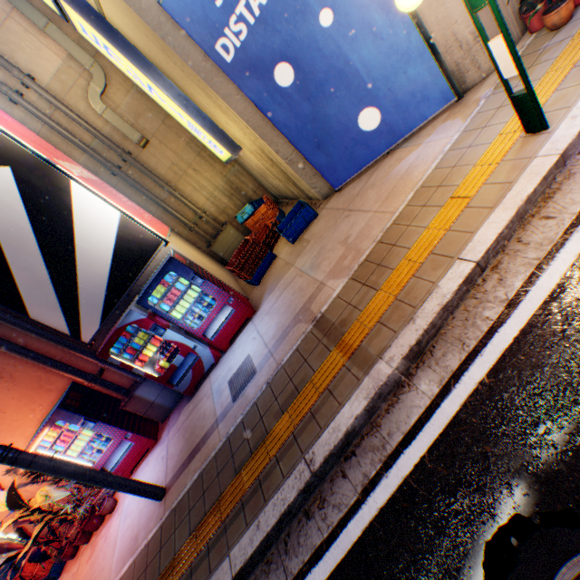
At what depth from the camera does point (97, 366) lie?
6.35m

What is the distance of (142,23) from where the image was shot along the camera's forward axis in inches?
200

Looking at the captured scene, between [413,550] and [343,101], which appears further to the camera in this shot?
[343,101]

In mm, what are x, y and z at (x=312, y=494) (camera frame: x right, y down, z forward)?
(237, 2180, 3094)

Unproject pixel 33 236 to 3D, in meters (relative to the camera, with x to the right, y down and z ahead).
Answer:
(-4.59, -0.95, 5.18)

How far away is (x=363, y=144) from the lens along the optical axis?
5660 mm

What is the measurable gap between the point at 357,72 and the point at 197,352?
594 centimetres

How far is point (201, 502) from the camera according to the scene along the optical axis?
162 inches

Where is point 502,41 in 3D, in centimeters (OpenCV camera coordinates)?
(204, -239, 278)

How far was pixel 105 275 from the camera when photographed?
573 centimetres

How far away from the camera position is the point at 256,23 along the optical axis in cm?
458

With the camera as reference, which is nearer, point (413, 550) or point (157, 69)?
point (413, 550)

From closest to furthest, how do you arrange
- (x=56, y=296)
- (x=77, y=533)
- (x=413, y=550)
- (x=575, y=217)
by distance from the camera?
(x=413, y=550), (x=575, y=217), (x=56, y=296), (x=77, y=533)

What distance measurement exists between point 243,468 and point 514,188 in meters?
4.65

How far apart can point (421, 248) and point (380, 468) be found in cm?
252

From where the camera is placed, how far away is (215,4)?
4.50 m

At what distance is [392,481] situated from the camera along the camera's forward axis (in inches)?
103

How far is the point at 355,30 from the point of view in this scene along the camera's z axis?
4.42 m

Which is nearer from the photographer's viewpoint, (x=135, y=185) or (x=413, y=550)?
(x=413, y=550)

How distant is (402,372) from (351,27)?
506 cm

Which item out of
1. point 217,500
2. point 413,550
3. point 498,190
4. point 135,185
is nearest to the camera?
point 413,550

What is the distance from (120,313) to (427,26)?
7.49m

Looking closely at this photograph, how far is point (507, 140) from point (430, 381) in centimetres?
312
